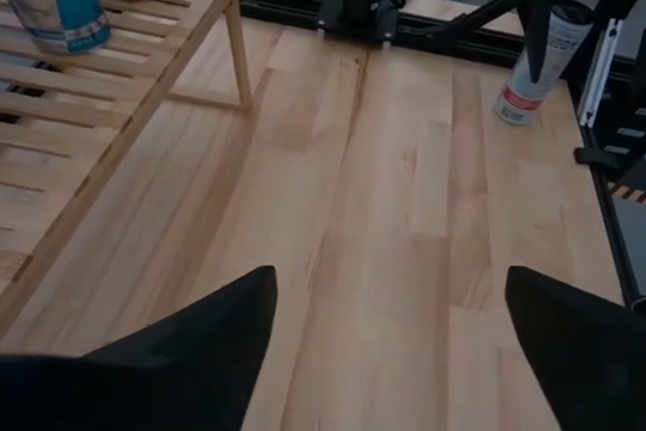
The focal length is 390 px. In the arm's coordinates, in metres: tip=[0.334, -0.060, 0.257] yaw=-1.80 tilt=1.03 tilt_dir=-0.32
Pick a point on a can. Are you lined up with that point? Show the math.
Can: at (66, 24)
Where the gripper would land if lowered vertically: below the image
Offset right in the image: about -0.209 m
Offset up in the image: about 0.218 m
Image right, in the arm's axes = (cos(yaw), sin(yaw)) = (cos(-1.80), sin(-1.80)) = (-0.227, -0.974)
Image up, in the arm's axes = (-sin(yaw), cos(yaw)) = (0.974, -0.227)
Move = offset right * image right + offset up * image up = -0.209 * (-0.227, -0.974) + 0.218 * (0.974, -0.227) = (0.260, 0.154) m
New position = tip + move = (0.334, -0.060) + (0.260, 0.154) = (0.594, 0.094) m
Distance to move = sqrt(0.260^2 + 0.154^2) = 0.302 m
Lined up (within 0.02 m)? 0.302 >= 0.02, so no
